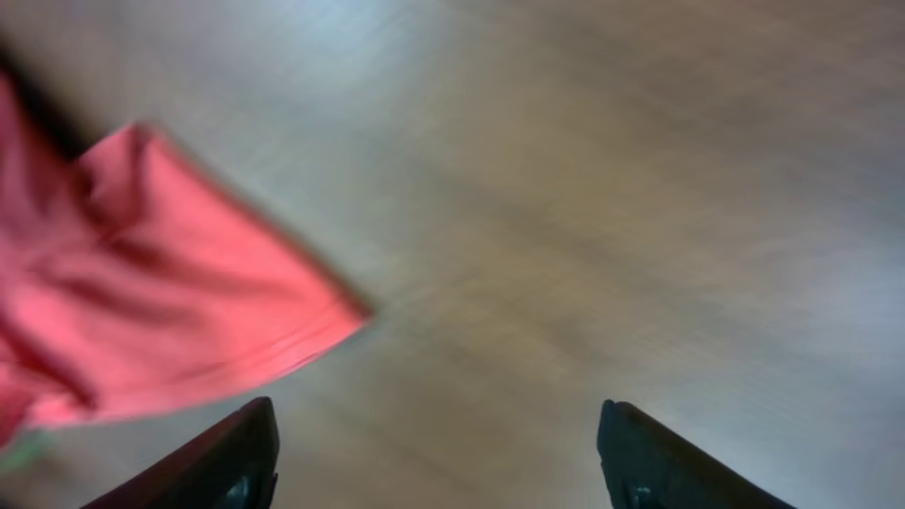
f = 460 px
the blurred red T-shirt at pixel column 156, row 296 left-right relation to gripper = left
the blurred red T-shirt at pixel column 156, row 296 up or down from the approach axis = down
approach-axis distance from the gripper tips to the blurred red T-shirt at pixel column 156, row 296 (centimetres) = 12.7
